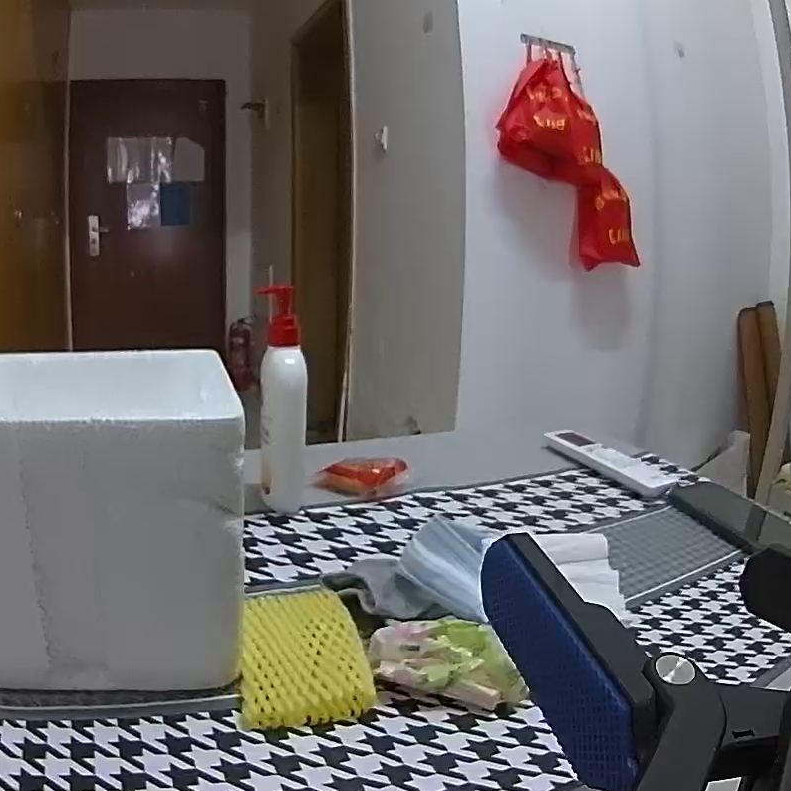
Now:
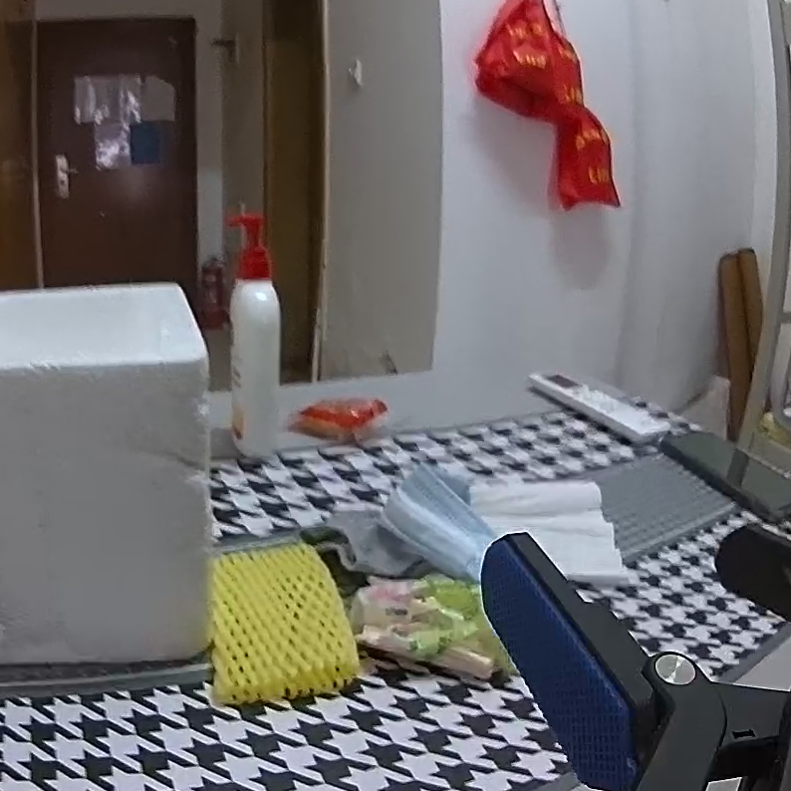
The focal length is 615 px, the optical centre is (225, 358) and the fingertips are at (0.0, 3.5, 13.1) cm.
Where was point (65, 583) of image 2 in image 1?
[109, 617]
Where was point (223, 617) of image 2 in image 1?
[251, 653]
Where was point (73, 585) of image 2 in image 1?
[116, 619]
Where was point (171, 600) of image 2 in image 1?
[206, 635]
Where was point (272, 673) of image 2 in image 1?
[296, 702]
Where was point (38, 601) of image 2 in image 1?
[84, 635]
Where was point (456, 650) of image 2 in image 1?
[465, 683]
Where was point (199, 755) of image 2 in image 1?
[226, 773]
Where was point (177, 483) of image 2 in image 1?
[215, 528]
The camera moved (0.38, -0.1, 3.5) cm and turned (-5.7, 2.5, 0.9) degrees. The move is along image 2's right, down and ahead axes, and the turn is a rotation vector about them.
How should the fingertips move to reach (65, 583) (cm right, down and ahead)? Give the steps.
Match in image 1: (109, 617)
Lens distortion: too large to triangulate
Depth by eye ≈ 26.1 cm
Right of the camera ≈ -7.3 cm
Down from the camera ≈ 10.3 cm
From the fingertips = (right, down, depth) − fingertips = (-7.3, 10.3, 26.1) − (0.0, 3.5, 13.1) = (-7.3, 6.8, 13.0) cm
Would closing now pinch that exact spot? no
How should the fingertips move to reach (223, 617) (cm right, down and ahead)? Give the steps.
Match in image 1: (251, 653)
Lens distortion: too large to triangulate
Depth by eye ≈ 30.5 cm
Right of the camera ≈ -0.1 cm
Down from the camera ≈ 13.7 cm
From the fingertips = (right, down, depth) − fingertips = (-0.1, 13.7, 30.5) − (0.0, 3.5, 13.1) = (-0.1, 10.2, 17.4) cm
Would closing now pinch that exact spot? no
